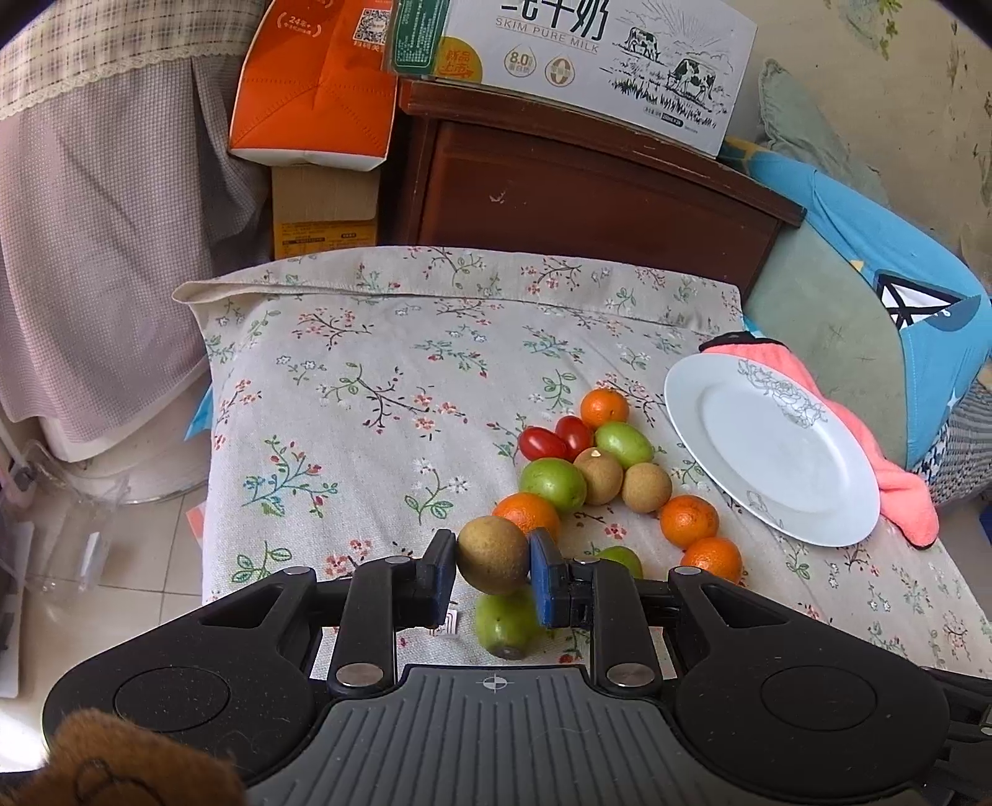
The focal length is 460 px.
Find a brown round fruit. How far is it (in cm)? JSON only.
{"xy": [645, 488], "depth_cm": 22.8}
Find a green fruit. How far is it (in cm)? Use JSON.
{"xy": [556, 480], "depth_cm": 21.3}
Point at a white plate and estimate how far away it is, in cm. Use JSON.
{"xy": [766, 440], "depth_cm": 31.4}
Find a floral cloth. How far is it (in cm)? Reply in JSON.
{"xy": [380, 382], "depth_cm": 27.7}
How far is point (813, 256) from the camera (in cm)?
45.7
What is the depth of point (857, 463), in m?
0.30
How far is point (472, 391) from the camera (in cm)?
29.1
